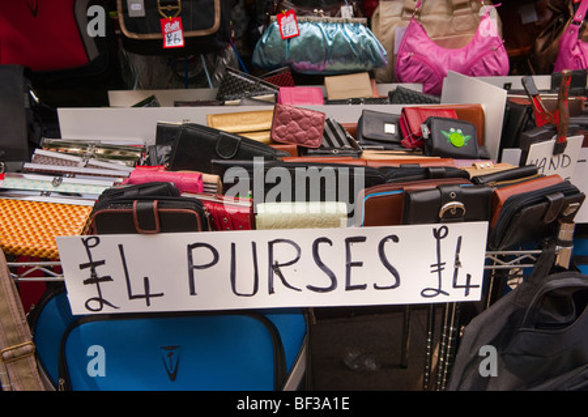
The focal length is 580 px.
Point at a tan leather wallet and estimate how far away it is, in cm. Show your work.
Location: (245, 123)
Edges: (207, 119), (271, 126)
Span in pixels = √((271 − 207)² + (126 − 119)²) = 64 px
Real span ≈ 11.1 cm
Distance from the camera = focal length × real span / span in pixels = 580 × 11.1 / 64 = 100.6 cm
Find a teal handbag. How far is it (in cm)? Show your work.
Location: (322, 47)
Edges: (255, 47), (383, 47)
Span in pixels = 383 − 255 = 128 px
Real span ≈ 28.1 cm
Distance from the camera = focal length × real span / span in pixels = 580 × 28.1 / 128 = 127.3 cm
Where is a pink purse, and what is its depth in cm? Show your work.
Location: (167, 177)
Edges: (128, 175), (203, 182)
Span in pixels = √((203 − 128)² + (182 − 175)²) = 75 px
Real span ≈ 9.6 cm
Distance from the camera = focal length × real span / span in pixels = 580 × 9.6 / 75 = 74.2 cm
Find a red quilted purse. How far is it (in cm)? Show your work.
Location: (297, 126)
Edges: (272, 120), (323, 131)
Span in pixels = √((323 − 272)² + (131 − 120)²) = 52 px
Real span ≈ 8.7 cm
Distance from the camera = focal length × real span / span in pixels = 580 × 8.7 / 52 = 97.0 cm
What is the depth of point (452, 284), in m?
0.704
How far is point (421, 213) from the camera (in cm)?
68.1
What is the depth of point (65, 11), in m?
1.187
